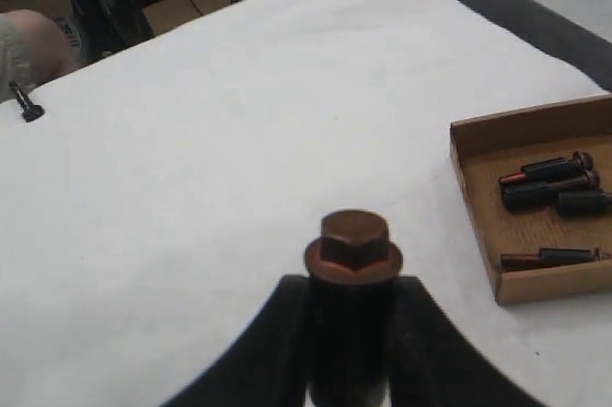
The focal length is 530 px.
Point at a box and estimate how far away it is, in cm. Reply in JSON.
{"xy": [533, 135], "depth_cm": 46.1}
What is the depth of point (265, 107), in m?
0.561
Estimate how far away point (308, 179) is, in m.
0.484
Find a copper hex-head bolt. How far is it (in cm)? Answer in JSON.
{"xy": [354, 253], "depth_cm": 10.6}
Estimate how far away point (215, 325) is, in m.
0.400
